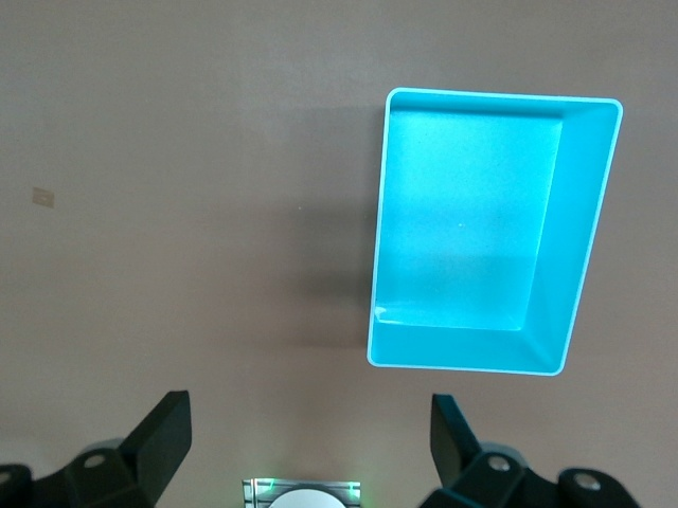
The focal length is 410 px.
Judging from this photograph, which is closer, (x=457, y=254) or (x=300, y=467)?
(x=457, y=254)

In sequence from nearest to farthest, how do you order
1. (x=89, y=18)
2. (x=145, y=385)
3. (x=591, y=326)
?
(x=89, y=18) → (x=591, y=326) → (x=145, y=385)

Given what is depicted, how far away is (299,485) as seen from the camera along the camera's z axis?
67.9 centimetres

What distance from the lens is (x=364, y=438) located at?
64.8 cm

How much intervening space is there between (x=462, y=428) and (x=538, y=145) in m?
0.487

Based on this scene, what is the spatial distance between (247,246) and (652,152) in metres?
0.540

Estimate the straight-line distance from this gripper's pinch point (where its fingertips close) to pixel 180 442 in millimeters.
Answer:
51

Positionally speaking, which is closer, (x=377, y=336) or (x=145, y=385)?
(x=377, y=336)

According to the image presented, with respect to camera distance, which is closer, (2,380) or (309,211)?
(309,211)

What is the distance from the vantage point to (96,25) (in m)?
0.495

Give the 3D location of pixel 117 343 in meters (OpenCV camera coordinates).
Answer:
(-0.339, 0.133, 0.614)

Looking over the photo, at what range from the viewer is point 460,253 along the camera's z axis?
56.0cm

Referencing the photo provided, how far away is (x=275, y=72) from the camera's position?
19.83 inches

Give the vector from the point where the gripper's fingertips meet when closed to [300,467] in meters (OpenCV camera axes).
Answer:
(-0.057, 0.288, 0.504)

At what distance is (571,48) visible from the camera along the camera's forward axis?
486 millimetres

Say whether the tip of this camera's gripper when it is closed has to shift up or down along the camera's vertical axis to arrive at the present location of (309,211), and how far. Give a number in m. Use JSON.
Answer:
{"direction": "up", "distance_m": 0.119}

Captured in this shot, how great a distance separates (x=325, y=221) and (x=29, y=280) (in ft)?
1.451

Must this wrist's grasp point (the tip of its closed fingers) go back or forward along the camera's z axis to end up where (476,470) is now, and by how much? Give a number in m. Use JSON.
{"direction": "back", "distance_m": 0.061}

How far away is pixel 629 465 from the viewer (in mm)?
648

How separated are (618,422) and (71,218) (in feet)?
2.824

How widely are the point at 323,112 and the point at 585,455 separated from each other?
0.658m

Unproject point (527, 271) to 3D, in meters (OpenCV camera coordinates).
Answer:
(0.256, 0.022, 0.563)

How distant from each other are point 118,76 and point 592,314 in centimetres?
71.2

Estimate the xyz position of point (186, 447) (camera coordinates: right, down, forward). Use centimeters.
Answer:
(-5.5, 6.8, 14.5)

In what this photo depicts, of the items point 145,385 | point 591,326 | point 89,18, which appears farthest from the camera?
point 145,385

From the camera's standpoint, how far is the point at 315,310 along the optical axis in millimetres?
589

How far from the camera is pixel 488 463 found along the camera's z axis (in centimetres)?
10.5
